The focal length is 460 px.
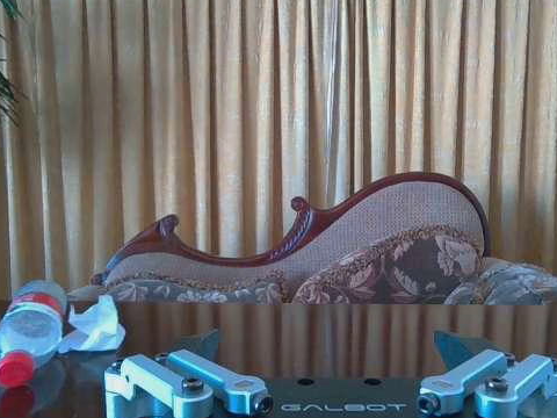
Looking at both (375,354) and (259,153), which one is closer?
(375,354)

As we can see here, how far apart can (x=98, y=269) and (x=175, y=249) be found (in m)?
0.859

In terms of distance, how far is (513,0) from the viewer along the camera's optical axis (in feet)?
7.772

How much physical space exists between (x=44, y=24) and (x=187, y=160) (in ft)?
3.394

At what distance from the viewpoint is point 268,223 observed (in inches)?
97.65

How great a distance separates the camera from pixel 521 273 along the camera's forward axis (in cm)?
147.1

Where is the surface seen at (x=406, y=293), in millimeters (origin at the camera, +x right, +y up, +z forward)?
(463, -304, 1598)

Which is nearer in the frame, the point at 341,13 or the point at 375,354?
the point at 375,354

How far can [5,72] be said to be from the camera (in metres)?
2.551

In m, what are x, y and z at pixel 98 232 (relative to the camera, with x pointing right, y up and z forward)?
(-1.001, -0.135, 2.583)

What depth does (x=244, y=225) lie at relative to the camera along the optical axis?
8.155 feet

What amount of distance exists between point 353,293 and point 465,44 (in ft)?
5.244

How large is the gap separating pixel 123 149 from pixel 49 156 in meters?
0.409

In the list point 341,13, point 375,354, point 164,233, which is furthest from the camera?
point 341,13

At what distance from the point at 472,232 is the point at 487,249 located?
0.125 meters

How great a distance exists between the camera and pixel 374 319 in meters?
0.651

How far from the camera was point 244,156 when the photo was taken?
2.477 m

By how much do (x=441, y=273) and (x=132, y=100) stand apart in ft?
6.042

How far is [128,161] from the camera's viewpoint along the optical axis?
2541 mm

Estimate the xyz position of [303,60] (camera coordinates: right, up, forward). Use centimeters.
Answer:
(13.4, 77.3, 241.7)

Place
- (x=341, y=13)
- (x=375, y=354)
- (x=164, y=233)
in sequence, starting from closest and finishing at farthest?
(x=375, y=354), (x=164, y=233), (x=341, y=13)

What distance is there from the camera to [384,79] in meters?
2.427

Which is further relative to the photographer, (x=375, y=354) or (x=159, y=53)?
(x=159, y=53)
